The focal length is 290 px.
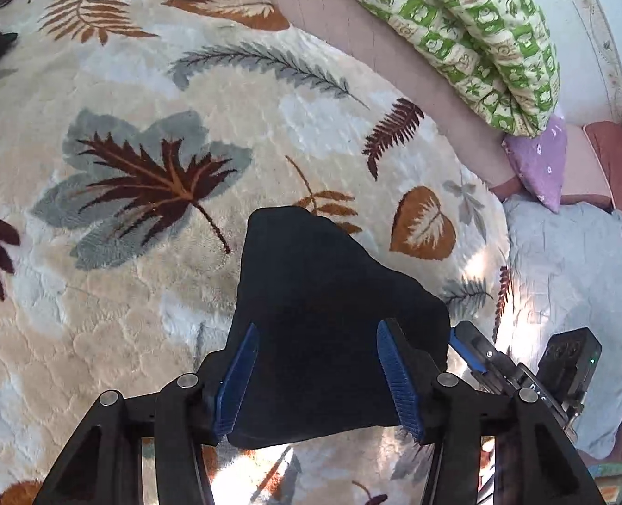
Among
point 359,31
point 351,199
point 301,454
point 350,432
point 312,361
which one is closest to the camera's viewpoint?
point 312,361

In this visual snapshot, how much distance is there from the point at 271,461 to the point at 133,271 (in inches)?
6.72

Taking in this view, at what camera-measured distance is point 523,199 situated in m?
0.56

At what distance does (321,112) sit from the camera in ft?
0.96

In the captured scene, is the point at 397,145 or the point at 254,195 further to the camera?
the point at 397,145

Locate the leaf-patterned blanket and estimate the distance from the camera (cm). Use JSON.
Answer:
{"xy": [128, 260], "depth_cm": 15.6}

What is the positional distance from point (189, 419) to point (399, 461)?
0.952ft

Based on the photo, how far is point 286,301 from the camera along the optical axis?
164mm

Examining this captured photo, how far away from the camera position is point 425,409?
6.4 centimetres

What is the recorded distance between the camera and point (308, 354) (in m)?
0.16

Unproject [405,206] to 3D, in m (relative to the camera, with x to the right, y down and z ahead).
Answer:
(0.118, -0.058, 0.342)

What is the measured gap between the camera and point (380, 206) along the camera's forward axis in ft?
1.02

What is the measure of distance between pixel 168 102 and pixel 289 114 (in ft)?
0.40

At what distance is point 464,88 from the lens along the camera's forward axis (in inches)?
13.22

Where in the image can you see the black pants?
[327,320]

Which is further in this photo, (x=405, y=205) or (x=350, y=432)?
(x=405, y=205)

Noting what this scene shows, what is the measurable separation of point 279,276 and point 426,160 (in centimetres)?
35.9

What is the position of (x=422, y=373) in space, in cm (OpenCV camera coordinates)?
(3.4, 3.7, 7.8)

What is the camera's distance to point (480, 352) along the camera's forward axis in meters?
0.20
